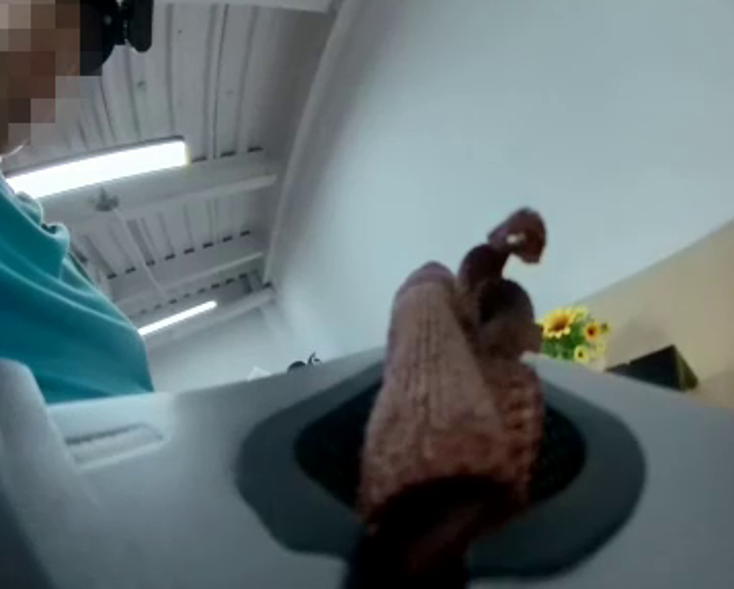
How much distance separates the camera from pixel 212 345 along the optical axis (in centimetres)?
489.1

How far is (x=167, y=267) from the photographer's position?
3734mm

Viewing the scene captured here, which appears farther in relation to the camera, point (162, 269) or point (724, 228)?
point (162, 269)

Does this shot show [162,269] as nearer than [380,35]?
No

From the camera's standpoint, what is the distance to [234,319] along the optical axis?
5139mm

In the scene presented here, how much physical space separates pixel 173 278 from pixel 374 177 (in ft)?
10.485

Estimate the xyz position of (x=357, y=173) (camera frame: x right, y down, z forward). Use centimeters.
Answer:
(-7.9, -74.6, 185.9)

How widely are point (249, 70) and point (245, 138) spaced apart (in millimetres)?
706

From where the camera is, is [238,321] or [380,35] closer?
[380,35]

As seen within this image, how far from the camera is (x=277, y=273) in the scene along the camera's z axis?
14.677ft

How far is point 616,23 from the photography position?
45.5 centimetres

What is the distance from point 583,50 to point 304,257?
118.50 inches

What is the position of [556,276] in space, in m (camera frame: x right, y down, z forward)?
(0.721, -0.039, 1.056)

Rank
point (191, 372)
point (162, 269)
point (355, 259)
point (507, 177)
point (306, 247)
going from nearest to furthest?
point (507, 177)
point (355, 259)
point (306, 247)
point (162, 269)
point (191, 372)

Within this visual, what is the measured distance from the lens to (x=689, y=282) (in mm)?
486

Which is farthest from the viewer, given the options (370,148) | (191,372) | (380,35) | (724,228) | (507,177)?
(191,372)

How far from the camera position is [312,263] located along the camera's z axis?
3154mm

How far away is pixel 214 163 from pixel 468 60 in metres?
2.308

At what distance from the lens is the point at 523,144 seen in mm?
908

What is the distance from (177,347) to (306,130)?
407.7cm

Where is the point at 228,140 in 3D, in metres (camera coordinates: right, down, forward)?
(-1.200, -1.181, 2.333)

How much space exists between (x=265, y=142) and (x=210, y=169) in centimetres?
53.0

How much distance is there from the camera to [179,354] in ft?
15.359
